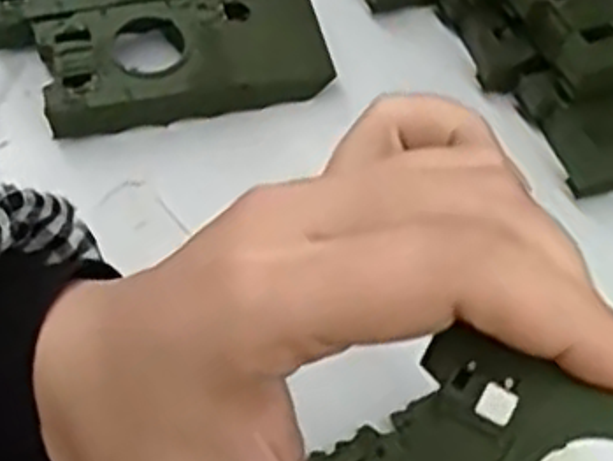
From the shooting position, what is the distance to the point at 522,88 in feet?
1.221

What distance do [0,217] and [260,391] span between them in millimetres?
88

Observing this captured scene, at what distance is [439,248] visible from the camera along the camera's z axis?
18.8 centimetres

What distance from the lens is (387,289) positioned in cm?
18.7

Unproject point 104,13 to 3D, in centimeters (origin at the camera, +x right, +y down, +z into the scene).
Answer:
(-7.5, -8.1, 37.6)

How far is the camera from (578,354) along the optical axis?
18.6 centimetres

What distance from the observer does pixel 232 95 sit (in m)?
0.367

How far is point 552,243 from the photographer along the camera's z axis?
199 mm

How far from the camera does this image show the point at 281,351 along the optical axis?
0.194m

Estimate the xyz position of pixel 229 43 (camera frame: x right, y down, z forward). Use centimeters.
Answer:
(-2.9, -6.9, 37.8)

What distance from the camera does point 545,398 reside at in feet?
0.634

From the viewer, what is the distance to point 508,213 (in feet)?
0.650

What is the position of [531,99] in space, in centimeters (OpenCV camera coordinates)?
(7.8, -4.6, 37.1)
